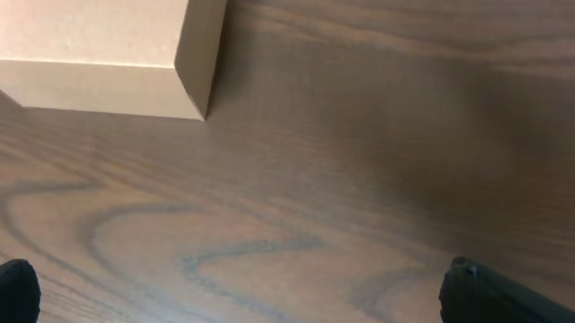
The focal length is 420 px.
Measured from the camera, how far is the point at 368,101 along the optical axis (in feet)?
1.216

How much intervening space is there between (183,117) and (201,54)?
6.5cm

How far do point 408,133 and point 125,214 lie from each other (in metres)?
0.249

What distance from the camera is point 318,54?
15.23 inches

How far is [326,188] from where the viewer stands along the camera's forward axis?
1.147 feet

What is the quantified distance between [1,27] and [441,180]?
1.193 feet

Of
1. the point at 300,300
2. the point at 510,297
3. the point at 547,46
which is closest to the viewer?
the point at 510,297

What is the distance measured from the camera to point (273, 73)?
0.383m

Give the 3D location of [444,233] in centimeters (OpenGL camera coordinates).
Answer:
(11.7, -5.4, -33.6)

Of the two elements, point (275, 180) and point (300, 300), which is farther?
point (275, 180)

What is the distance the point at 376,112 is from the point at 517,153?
11.2 cm

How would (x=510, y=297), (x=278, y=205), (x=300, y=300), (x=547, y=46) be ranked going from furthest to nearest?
(x=547, y=46), (x=278, y=205), (x=300, y=300), (x=510, y=297)

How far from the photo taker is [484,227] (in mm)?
336

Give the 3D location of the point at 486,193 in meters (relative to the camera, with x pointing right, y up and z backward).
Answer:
(0.152, -0.024, -0.343)

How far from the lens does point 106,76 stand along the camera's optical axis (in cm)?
29.5

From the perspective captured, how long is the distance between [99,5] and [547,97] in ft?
1.193

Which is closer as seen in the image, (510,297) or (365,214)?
(510,297)

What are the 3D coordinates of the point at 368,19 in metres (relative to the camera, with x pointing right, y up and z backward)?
(0.075, 0.133, -0.395)

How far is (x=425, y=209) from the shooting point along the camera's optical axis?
0.342 metres

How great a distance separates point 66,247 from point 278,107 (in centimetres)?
22.2

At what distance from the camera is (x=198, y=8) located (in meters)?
0.314

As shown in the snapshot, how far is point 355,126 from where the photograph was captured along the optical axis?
0.364m
